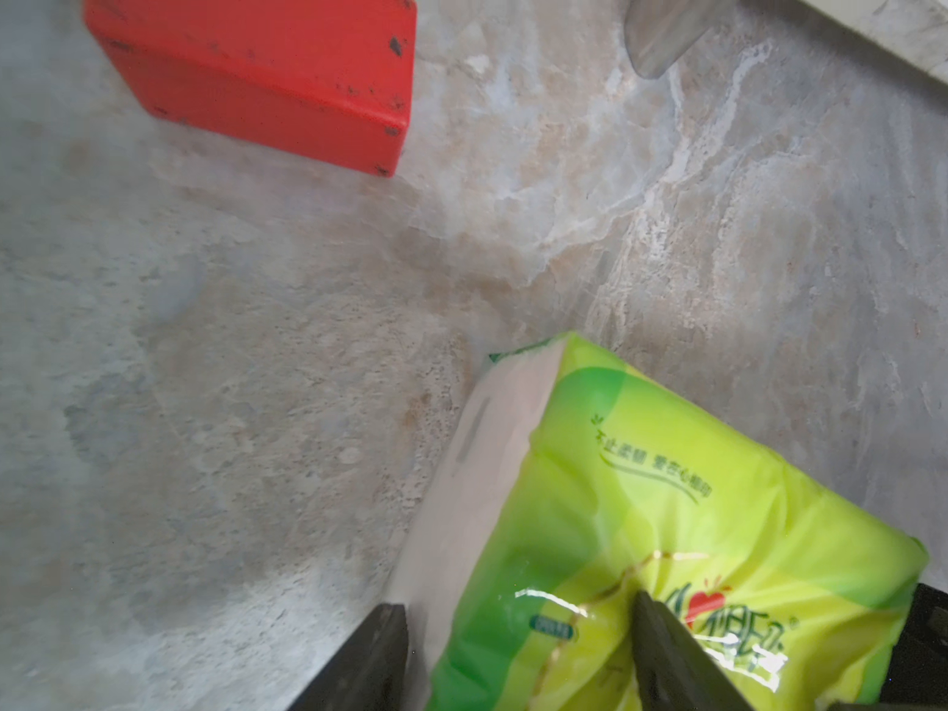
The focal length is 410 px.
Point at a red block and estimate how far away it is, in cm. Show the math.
Position in the image: (292, 74)
Opposite edges: (131, 88), (411, 88)
Size in pixels = 411 - 131 = 280 px
Actual size: about 5.6 cm
Depth = focal length * actual size / size in pixels = 410 * 5.6 / 280 = 8.2 cm
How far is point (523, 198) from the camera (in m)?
0.130
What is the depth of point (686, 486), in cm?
8.9
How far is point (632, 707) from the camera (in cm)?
8.0
